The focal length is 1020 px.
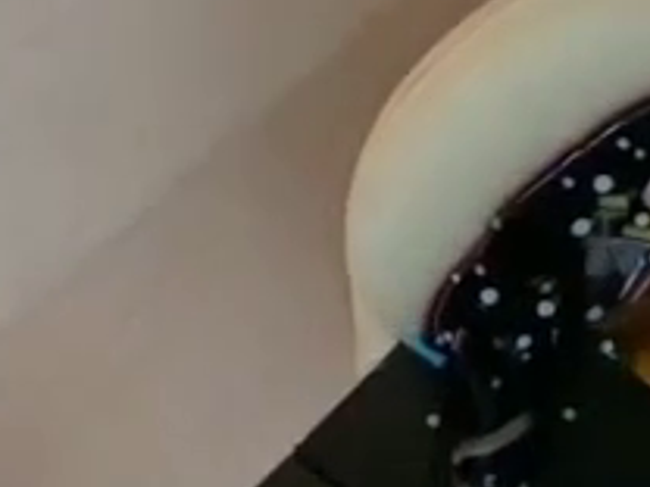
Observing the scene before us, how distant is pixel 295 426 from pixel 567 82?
70 millimetres

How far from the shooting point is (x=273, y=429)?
14.1 centimetres

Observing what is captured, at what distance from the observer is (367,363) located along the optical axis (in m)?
0.101

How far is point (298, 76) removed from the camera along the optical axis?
11.7 cm

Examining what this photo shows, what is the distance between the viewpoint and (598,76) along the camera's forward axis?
0.291 ft

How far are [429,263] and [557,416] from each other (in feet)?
0.060

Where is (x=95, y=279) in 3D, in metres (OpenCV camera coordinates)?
(-0.029, 0.004, 0.129)

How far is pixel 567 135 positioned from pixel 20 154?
0.065 metres

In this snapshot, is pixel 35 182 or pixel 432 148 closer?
pixel 432 148

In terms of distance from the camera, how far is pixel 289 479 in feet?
0.231

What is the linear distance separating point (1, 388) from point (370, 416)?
7.2 cm

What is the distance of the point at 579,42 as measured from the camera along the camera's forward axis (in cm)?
8.9

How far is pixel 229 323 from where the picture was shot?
0.435 feet

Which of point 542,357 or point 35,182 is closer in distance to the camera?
point 542,357

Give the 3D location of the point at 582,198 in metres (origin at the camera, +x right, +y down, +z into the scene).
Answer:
(0.023, -0.004, 0.090)

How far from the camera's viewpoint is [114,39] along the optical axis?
0.114 metres

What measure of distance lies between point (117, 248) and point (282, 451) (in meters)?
0.038

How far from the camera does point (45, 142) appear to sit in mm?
120

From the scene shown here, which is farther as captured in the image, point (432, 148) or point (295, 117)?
point (295, 117)

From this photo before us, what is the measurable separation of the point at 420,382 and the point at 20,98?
0.193ft

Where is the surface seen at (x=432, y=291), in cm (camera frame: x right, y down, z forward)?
(1.0, 0.4, 9.4)
